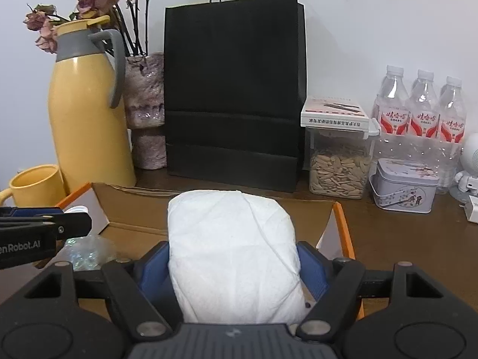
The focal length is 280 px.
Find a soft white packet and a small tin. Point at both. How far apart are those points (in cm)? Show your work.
Soft white packet: at (232, 250), depth ≈ 13.0 cm
Small tin: at (403, 186), depth ≈ 38.4 cm
Offset across the image ≈ 26.6 cm
Depth offset = 38.4 - 13.0 = 25.4 cm
Distance = sqrt(offset across the image^2 + depth offset^2) = sqrt(26.6^2 + 25.4^2) = 36.8 cm
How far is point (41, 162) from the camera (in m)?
0.92
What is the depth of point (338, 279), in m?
0.08
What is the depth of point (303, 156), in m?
0.48
